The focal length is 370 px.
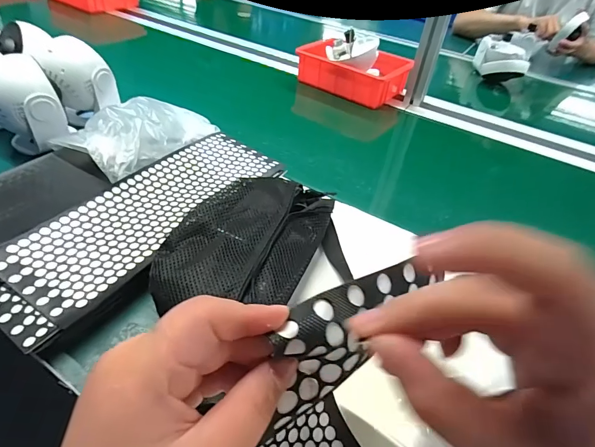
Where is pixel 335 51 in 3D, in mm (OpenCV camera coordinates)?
(90, -406, 863)

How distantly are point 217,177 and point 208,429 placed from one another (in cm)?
43.8

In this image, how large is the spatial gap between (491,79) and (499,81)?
0.023 metres

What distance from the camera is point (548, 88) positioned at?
48.05 inches

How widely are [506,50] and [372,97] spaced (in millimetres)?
520

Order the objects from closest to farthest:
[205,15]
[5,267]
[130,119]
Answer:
[5,267] < [130,119] < [205,15]

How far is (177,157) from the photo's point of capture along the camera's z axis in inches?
21.23

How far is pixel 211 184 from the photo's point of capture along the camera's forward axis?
1.720 ft

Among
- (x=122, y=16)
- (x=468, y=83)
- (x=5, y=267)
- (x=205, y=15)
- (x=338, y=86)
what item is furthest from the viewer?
(x=205, y=15)

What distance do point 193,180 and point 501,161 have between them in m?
1.251

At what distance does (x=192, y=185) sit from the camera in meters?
0.516

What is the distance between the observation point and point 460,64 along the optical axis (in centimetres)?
150.0

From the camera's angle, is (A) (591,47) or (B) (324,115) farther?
(A) (591,47)

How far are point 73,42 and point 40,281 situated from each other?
43.5 cm

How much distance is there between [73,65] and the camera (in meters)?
0.586

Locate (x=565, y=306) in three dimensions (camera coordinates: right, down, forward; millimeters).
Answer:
(67, 21, 92)

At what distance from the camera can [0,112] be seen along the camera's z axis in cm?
51.7

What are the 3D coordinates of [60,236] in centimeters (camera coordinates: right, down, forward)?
(-26.6, 1.4, 41.2)

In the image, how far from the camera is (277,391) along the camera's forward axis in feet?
0.495

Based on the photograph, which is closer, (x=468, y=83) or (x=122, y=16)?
(x=468, y=83)

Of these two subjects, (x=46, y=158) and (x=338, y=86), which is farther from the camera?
(x=338, y=86)

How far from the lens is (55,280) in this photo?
1.233 feet

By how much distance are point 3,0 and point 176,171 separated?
1.625 m
